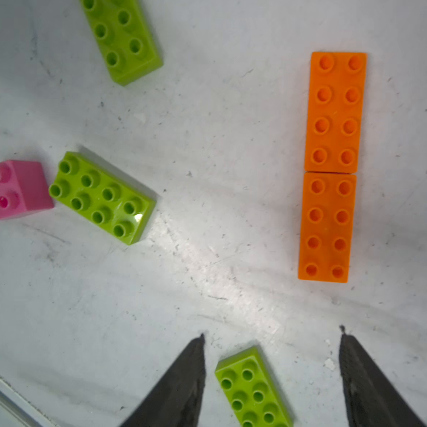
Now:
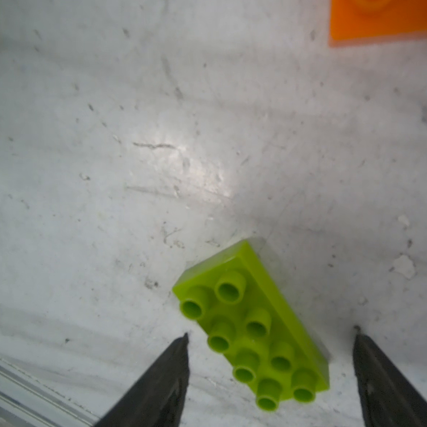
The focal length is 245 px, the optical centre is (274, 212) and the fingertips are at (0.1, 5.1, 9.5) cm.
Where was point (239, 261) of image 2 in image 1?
[252, 358]
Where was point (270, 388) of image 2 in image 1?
out of view
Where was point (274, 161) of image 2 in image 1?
[273, 311]
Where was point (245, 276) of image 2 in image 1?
[255, 366]
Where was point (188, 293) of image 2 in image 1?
[224, 374]
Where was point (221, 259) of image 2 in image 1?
[242, 357]
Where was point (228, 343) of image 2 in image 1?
[242, 404]
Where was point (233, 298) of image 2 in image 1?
[249, 378]
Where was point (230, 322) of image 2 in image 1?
[245, 393]
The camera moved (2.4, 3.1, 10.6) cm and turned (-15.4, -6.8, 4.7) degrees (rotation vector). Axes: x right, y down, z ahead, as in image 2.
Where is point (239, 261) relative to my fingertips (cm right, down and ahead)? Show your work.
Same point in image 1: (252, 358)
Lens distortion: small
Corrected for the turn = (252, 358) rotated by (15.4, 6.8, -4.7) degrees = (290, 279)
Disparity in x = 290 - 239 = 51 px
Pixels from centre = 290 - 274 = 16 px
Depth = (focal length × move right - pixels from centre × move ahead) / disparity = (245 × 2.4 - 16 × 10.6) / 51 = (588 - 169.6) / 51 = 418.4 / 51 = 8.2 cm
Right of the camera = (x - centre x) × depth / focal length = (239 - 274) × 8.2 / 245 = -1.2 cm
Down from the camera = (y - centre y) × depth / focal length = (261 - 212) × 8.2 / 245 = 1.6 cm
From the fingertips = (right, down, depth) - fingertips = (-1.2, 1.6, 8.2) - (0.1, 5.1, 9.5) = (-1.3, -3.5, -1.3) cm
Is that point where the fingertips would close? no
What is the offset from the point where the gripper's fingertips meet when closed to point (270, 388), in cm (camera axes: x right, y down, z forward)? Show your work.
Same point in image 1: out of view, so can't triangulate
Depth by eye ≈ 9.2 cm
Right of the camera ≈ -0.1 cm
Down from the camera ≈ 6.2 cm
From the fingertips = (right, down, depth) - fingertips = (-0.1, 6.2, 9.2) - (0.1, 5.1, 9.5) = (-0.2, 1.1, -0.3) cm
Is that point where the fingertips would close? yes
